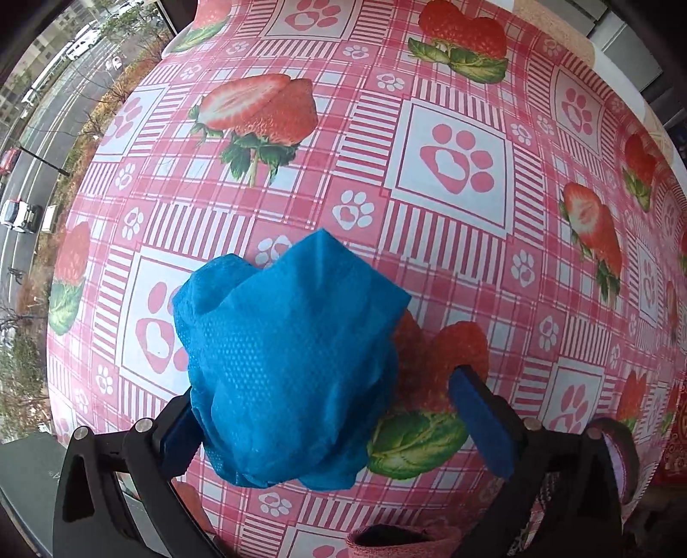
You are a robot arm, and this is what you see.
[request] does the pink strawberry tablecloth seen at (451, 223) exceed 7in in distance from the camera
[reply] no
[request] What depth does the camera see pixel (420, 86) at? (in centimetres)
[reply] 12.1cm
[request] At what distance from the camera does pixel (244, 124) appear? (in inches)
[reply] 4.6in
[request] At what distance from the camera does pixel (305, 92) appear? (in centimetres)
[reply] 11.9cm
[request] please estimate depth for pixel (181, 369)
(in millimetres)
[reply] 108mm
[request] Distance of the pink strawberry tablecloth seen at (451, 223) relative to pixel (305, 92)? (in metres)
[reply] 0.110m
